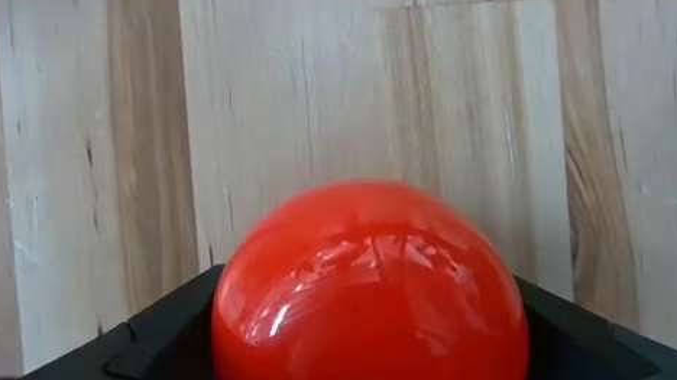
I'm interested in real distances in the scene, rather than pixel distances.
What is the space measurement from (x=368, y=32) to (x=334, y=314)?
64 mm

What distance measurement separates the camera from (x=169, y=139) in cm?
10.2

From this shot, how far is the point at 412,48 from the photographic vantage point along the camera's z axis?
0.344ft

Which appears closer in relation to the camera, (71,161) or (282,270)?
(282,270)

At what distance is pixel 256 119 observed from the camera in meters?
0.103

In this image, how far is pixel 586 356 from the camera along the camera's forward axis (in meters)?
0.068

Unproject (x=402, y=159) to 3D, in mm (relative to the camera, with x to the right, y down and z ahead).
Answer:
(14, -7, 104)

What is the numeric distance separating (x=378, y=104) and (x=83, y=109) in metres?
0.065

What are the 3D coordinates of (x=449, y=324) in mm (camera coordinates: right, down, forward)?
(16, 20, 69)

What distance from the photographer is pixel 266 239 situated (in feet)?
0.247

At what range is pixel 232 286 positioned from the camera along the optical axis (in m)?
0.075

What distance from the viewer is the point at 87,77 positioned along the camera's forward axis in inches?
4.01

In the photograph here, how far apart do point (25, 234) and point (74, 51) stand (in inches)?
1.67

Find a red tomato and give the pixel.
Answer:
(369, 321)

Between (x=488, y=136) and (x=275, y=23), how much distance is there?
5.3 cm

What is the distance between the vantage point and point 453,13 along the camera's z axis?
0.105 meters

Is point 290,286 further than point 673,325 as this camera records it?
No
